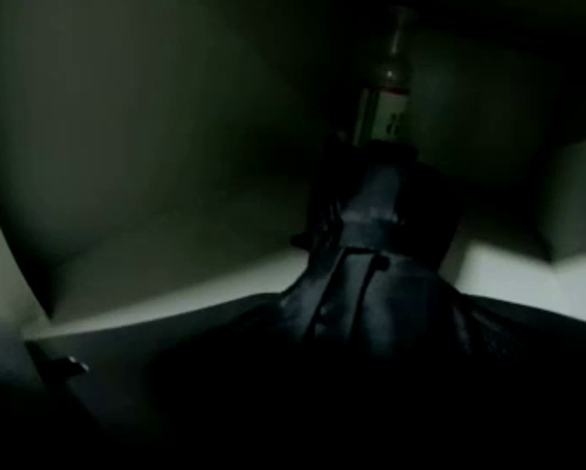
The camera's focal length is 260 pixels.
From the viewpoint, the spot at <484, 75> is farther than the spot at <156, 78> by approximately 8 centimeters.
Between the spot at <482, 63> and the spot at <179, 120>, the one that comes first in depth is the spot at <179, 120>.
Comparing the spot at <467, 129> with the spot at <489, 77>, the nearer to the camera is the spot at <489, 77>.
